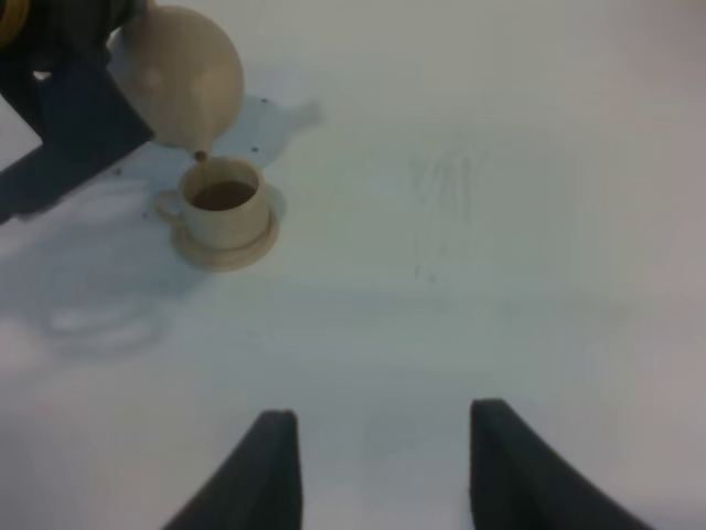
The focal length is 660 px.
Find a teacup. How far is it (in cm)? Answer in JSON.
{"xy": [221, 207], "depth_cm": 44.1}
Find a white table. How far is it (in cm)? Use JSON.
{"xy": [495, 221], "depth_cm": 46.7}
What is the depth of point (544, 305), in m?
0.420
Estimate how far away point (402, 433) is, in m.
0.366
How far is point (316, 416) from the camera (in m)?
0.374
